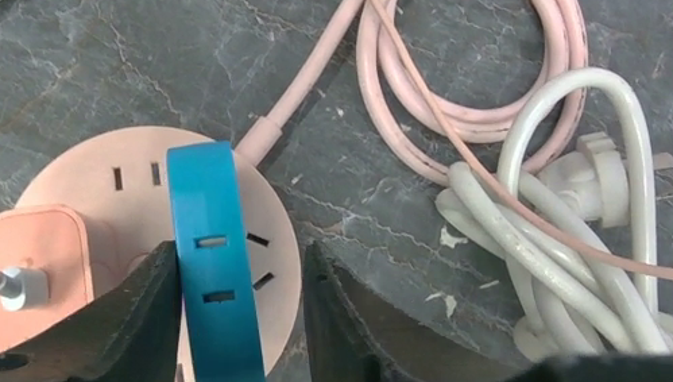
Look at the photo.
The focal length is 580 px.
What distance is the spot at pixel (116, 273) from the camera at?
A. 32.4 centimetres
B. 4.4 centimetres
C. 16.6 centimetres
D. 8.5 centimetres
C. 16.6 centimetres

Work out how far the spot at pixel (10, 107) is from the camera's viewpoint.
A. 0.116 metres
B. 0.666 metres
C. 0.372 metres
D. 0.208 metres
D. 0.208 metres

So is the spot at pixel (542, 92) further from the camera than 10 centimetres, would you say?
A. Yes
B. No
A. Yes

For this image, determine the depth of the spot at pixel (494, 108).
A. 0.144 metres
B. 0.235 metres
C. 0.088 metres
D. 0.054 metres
B. 0.235 metres

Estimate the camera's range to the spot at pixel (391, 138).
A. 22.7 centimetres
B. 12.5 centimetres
A. 22.7 centimetres

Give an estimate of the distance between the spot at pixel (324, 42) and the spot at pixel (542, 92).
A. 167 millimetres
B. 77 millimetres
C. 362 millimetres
B. 77 millimetres

